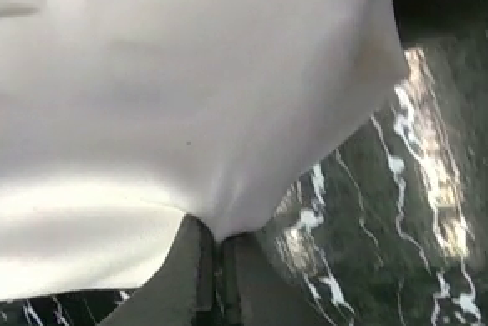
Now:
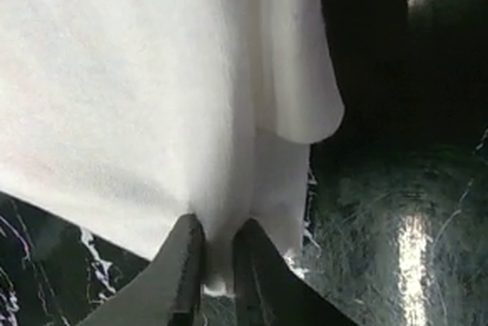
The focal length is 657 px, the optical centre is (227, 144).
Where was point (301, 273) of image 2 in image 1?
on the gripper
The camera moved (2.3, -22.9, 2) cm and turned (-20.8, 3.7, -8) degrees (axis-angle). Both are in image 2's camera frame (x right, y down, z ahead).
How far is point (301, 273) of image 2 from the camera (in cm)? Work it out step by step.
Match in image 1: it moves with the camera, so can't triangulate
Depth ≈ 10.7 cm
